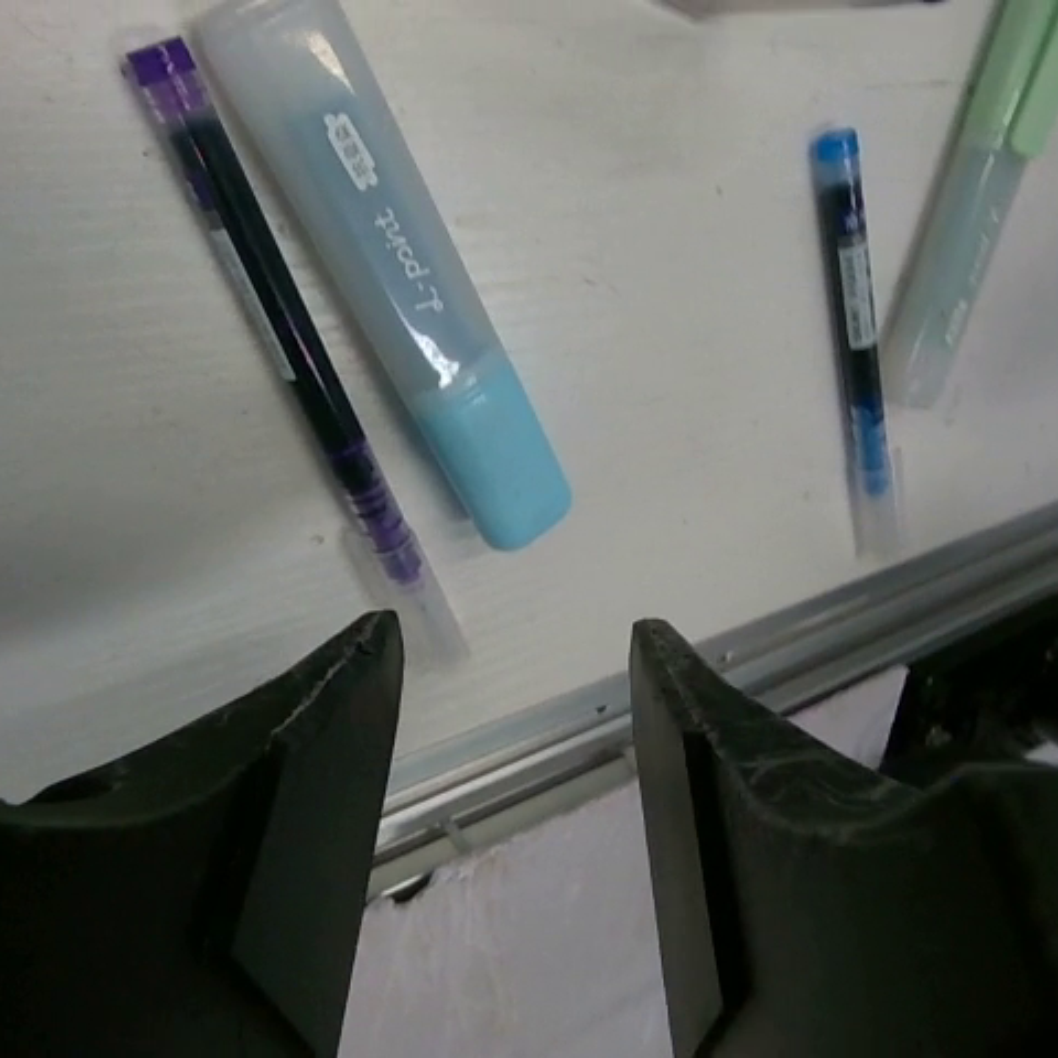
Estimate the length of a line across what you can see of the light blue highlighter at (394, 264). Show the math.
Real span ≈ 2.2 cm
Endpoints: (343, 294), (446, 234)
Apparent span = √((446 − 343)² + (294 − 234)²) = 119 px
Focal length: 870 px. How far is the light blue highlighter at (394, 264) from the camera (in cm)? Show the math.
Distance from the camera = focal length × real span ÷ apparent span = 870 × 2.2 ÷ 119 = 16.1 cm
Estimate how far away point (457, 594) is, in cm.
21.5
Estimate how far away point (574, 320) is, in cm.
20.0
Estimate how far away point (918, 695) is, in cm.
35.3
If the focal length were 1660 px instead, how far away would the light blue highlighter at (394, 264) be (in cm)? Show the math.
Distance from the camera = focal length × real span ÷ apparent span = 1660 × 2.2 ÷ 119 = 30.7 cm
